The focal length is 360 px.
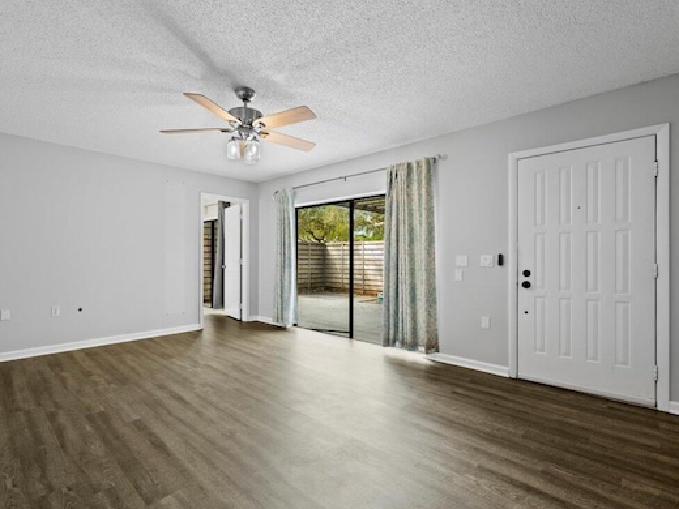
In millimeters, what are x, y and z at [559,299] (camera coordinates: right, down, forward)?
(2072, 427, 3552)

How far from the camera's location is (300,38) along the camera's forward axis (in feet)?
7.88

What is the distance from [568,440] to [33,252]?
5.73 m

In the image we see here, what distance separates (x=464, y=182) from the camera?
4.19m

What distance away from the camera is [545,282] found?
3.63m

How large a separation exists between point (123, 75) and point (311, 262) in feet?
20.0

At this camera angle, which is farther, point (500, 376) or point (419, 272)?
point (419, 272)

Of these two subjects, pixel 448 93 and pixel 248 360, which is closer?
pixel 448 93

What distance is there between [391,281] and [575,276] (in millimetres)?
2001

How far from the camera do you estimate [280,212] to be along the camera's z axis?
20.6 feet

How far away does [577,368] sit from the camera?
11.3ft

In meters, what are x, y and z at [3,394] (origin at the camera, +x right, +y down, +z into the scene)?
(-2.97, 1.24, 3.06)

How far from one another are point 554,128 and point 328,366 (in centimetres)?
332

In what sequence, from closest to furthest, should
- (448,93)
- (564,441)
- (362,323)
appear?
1. (564,441)
2. (448,93)
3. (362,323)

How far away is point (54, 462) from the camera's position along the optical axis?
208cm

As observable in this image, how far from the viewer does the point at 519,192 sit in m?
3.78

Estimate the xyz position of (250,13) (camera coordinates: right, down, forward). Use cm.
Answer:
(-54, -143, 215)

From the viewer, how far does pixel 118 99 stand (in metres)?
3.26

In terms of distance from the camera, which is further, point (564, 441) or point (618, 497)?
point (564, 441)

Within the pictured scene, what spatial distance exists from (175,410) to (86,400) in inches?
33.8

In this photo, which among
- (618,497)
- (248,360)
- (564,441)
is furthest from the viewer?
(248,360)

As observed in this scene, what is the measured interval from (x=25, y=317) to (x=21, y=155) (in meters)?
1.96

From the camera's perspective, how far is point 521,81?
3.09 meters
